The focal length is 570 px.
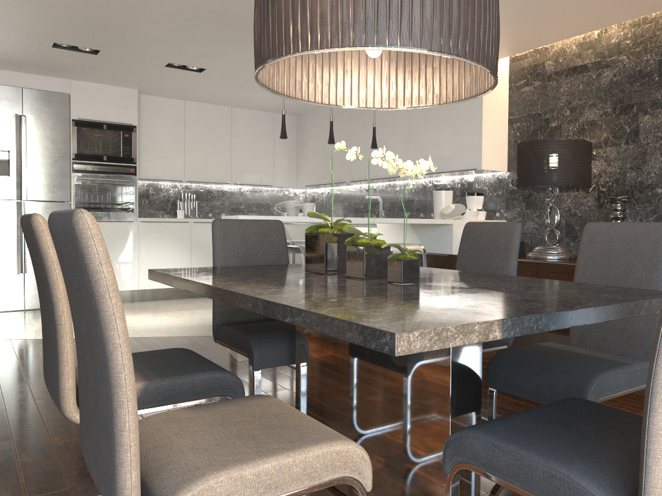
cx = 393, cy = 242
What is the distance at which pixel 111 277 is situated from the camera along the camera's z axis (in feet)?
3.08

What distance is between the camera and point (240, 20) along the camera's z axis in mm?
4364

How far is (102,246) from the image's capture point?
3.05ft

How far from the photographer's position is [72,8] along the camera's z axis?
4138 millimetres

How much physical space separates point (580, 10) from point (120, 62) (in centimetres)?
426

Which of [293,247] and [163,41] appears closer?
[293,247]

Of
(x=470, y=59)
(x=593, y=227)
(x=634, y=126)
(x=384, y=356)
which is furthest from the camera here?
(x=634, y=126)

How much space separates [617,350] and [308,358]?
3.84 ft

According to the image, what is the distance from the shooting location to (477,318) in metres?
1.12

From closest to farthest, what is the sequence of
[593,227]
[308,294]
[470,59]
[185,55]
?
[308,294] < [470,59] < [593,227] < [185,55]

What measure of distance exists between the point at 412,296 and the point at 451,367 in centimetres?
23

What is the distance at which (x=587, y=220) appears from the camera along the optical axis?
15.7ft

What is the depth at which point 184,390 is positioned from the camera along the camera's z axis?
5.52 ft

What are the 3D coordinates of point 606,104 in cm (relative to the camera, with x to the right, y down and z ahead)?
(173, -112, 463)

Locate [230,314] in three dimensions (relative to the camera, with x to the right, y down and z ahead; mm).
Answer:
(-766, 341, 2670)

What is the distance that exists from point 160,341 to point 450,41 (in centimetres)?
379

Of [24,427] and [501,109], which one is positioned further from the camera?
[501,109]

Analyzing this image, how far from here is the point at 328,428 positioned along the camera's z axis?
50.8 inches

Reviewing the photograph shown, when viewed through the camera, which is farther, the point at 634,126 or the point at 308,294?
the point at 634,126

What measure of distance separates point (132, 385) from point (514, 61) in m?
5.11

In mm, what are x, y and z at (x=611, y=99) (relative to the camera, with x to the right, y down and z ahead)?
(1760, -1158, 4595)

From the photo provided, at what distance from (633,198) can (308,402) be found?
332 centimetres

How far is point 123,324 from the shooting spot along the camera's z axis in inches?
37.3
